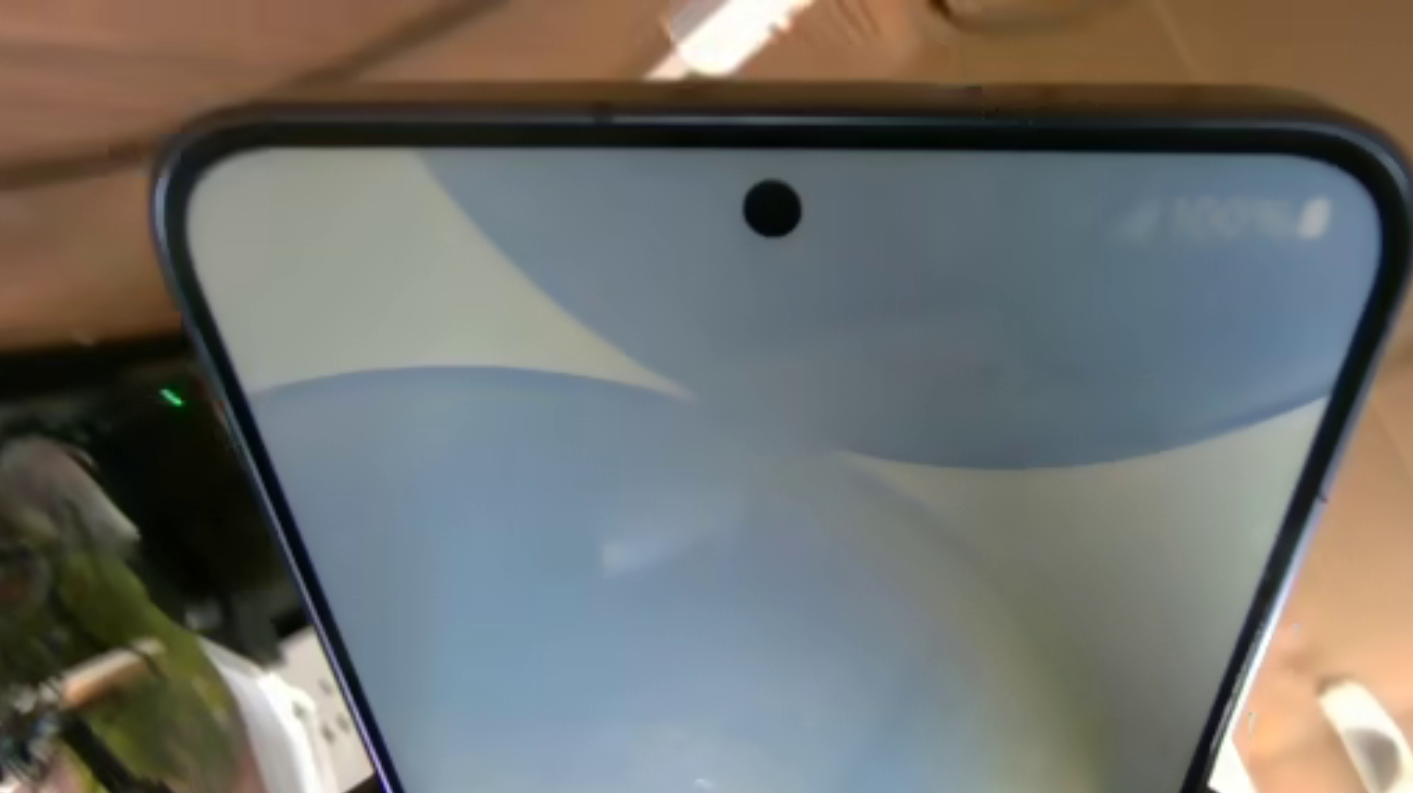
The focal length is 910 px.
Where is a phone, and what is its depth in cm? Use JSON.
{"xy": [794, 404], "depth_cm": 6.2}
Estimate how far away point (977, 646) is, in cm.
7.2
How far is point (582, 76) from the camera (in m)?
0.49
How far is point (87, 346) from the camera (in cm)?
44.5
